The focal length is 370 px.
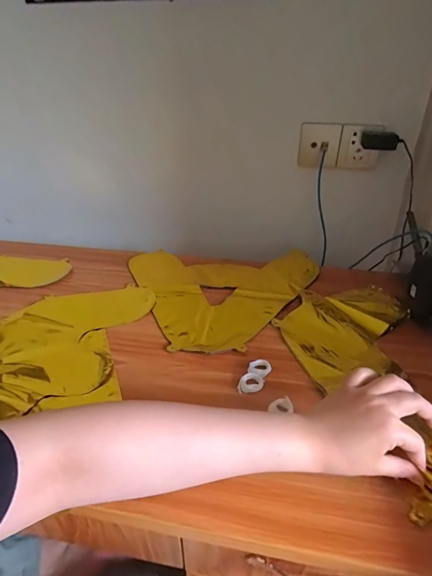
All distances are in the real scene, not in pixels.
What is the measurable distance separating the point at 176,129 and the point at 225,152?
140 millimetres

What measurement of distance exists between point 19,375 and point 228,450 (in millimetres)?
342

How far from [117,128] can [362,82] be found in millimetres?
595

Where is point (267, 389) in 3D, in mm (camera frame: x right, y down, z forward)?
(71, 140, 504)

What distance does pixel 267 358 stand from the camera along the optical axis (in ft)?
1.771

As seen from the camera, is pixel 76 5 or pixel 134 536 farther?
pixel 76 5

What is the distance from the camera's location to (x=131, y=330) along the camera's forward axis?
0.620 m

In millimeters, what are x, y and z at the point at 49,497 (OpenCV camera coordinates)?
(-135, 169, 297)

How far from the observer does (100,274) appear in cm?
78.6

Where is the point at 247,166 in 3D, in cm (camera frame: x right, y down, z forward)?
(7.6, -28.9, 87.1)

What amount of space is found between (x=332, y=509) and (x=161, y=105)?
0.646m

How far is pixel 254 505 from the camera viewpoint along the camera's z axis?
37.1cm

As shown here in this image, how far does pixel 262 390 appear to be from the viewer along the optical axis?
1.649 feet

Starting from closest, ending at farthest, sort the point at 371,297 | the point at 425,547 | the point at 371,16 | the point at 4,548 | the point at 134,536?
the point at 425,547 → the point at 134,536 → the point at 4,548 → the point at 371,297 → the point at 371,16

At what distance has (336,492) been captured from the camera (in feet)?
1.241

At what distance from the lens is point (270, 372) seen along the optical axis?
524 mm

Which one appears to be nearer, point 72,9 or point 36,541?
point 36,541

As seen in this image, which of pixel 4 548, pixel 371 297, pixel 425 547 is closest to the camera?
pixel 425 547

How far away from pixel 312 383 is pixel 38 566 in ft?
1.579

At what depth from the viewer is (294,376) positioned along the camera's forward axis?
51.8 centimetres

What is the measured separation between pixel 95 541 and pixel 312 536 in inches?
11.93

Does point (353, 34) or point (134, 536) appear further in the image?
point (353, 34)

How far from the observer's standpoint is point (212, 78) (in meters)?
0.598
